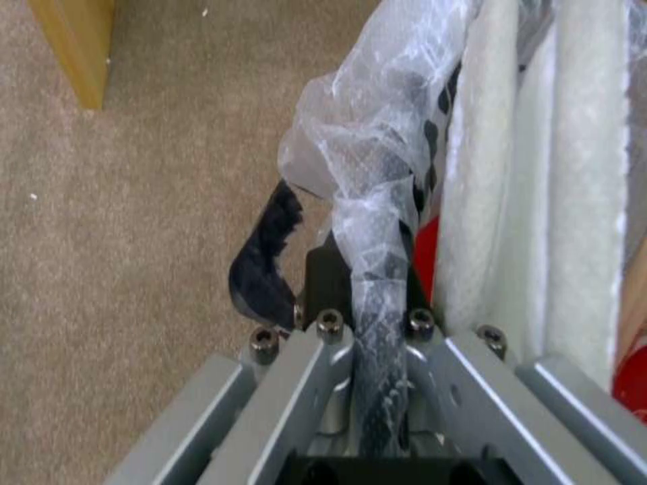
From the lens, the spot at (16, 320) is about 0.360 metres away.
The depth of the spot at (141, 79) is 0.479 metres.
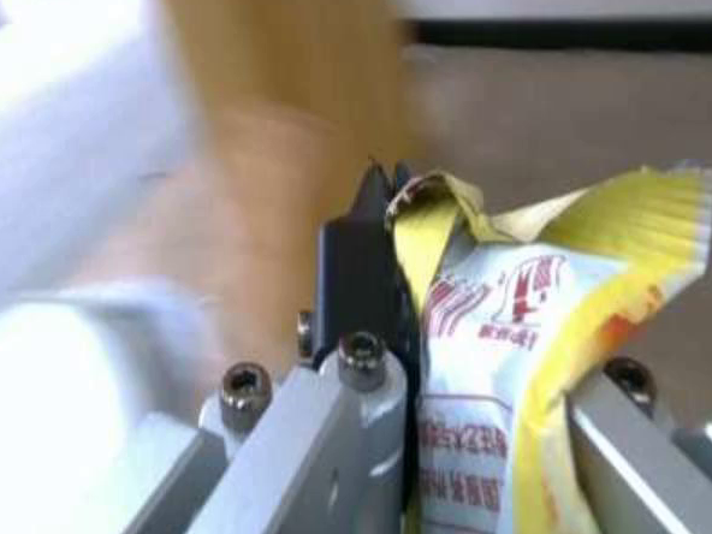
From the lens, the spot at (221, 4) is about 0.617 metres away.
The depth of the spot at (226, 67) is 0.640 metres.
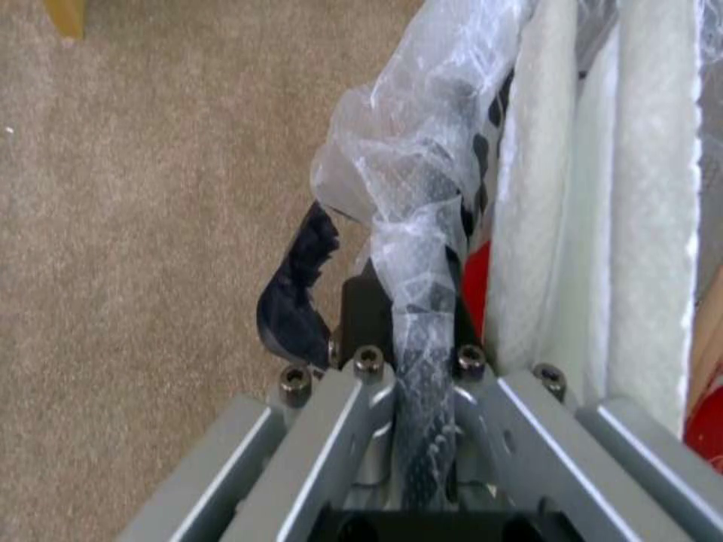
From the lens, the spot at (169, 129) is about 0.441 metres away.
The depth of the spot at (295, 147) is 0.467 metres.
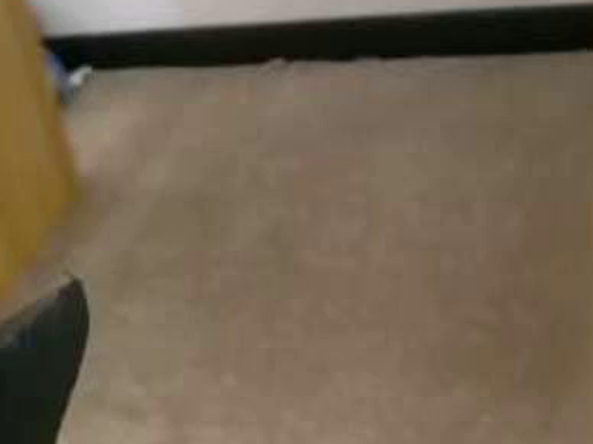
From the lens, the spot at (142, 250) is about 0.869 metres away.
The depth of the spot at (301, 310) is 0.742 metres.
